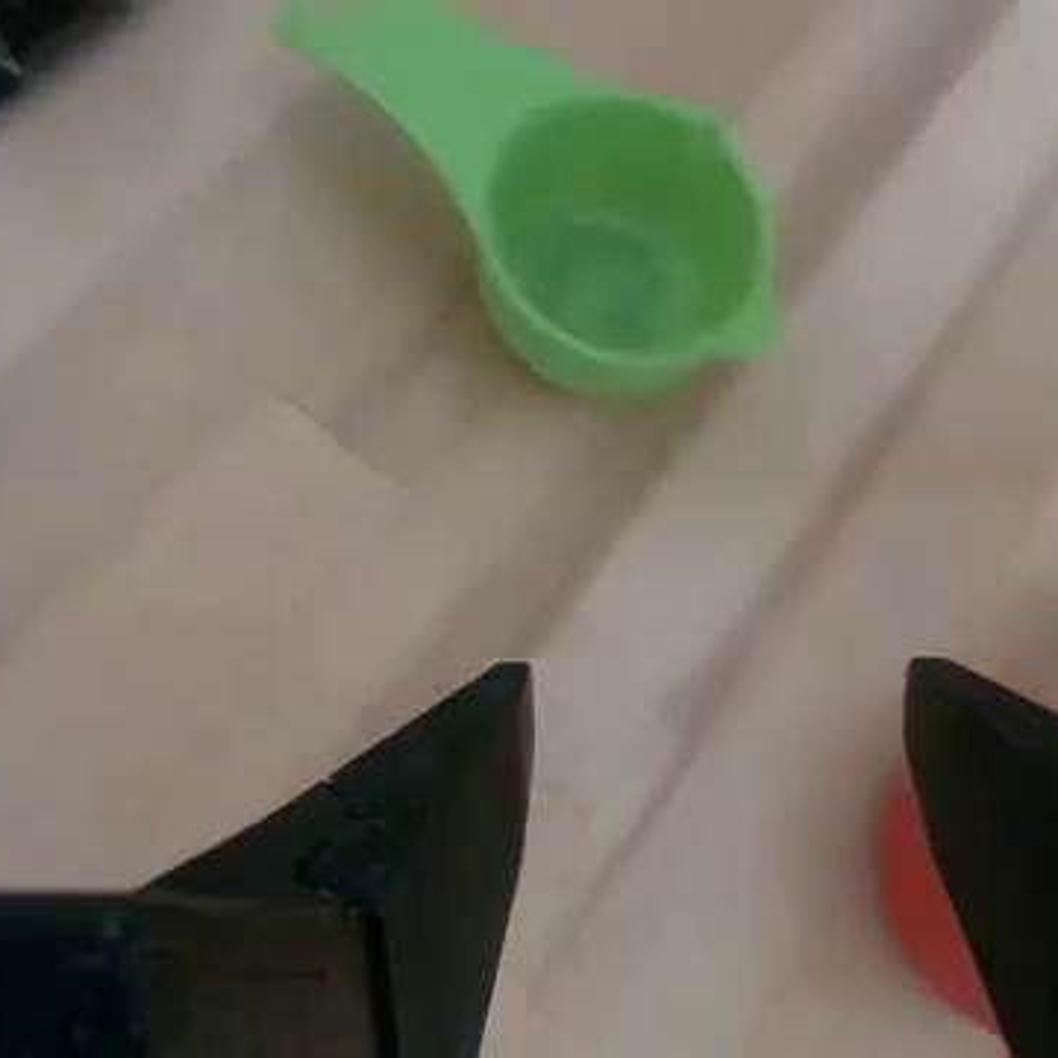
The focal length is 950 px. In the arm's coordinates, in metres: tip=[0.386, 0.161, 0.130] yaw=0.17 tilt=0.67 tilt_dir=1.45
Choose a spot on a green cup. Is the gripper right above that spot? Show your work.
Green cup: at (598, 174)
Spot straight below the gripper: (547, 755)
Gap right in the image ~ 0.006 m
Gap up in the image ~ 0.149 m
Image right, in the arm's axes = (cos(yaw), sin(yaw)) = (cos(0.17), sin(0.17)) = (0.986, 0.169)
Image up, in the arm's axes = (-sin(yaw), cos(yaw)) = (-0.169, 0.986)
Move = gap right * image right + gap up * image up = 0.006 * (0.986, 0.169) + 0.149 * (-0.169, 0.986) = (-0.019, 0.148) m
Goal = tip + move = (0.386, 0.161) + (-0.019, 0.148) = (0.367, 0.309) m
Distance to move = sqrt((-0.019)**2 + 0.148**2) = 0.149 m
Lined up (within 0.02 m)? 0.149 >= 0.02, so no
